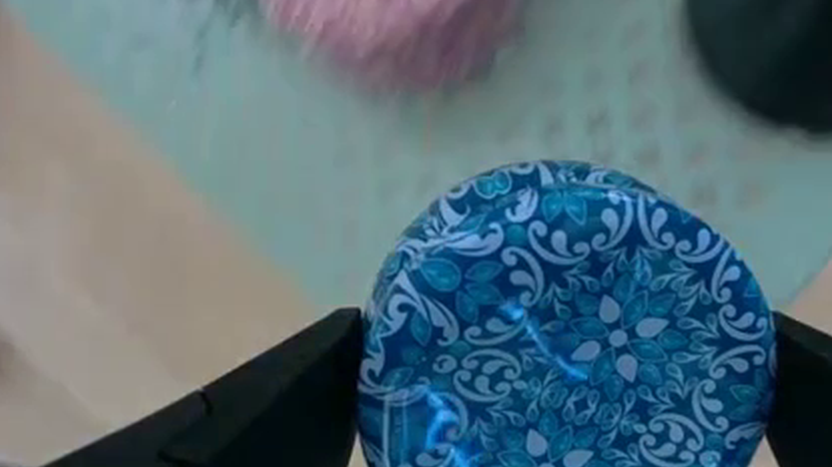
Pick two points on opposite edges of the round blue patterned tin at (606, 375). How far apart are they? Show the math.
Physical size ≈ 5.9 cm
Endpoints: (364, 353), (775, 391)
Apparent size = √((775 - 364)² + (391 - 353)²) = 413 px
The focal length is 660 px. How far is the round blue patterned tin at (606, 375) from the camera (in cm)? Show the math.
Distance from the camera = focal length · physical size / apparent size = 660 · 5.9 / 413 = 9.4 cm
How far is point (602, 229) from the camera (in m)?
0.085
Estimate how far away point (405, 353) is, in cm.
8.6
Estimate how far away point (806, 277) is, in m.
0.149
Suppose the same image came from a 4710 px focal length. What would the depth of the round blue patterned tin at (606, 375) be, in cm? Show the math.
Distance from the camera = focal length · physical size / apparent size = 4710 · 5.9 / 413 = 67.3 cm
